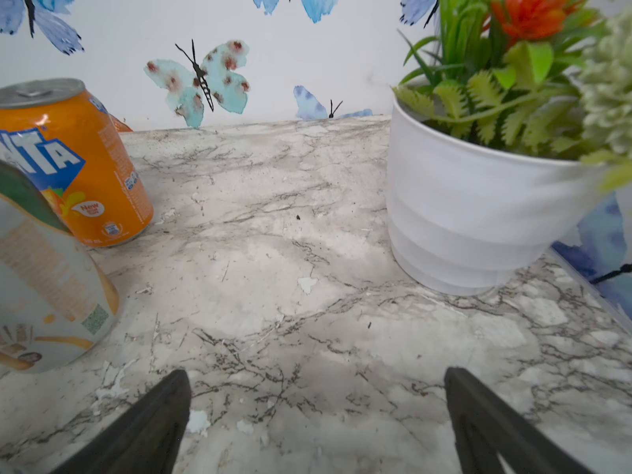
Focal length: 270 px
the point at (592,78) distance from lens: 0.103 m.
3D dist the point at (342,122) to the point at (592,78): 0.359 m.
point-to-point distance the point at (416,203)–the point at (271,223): 0.143 m.
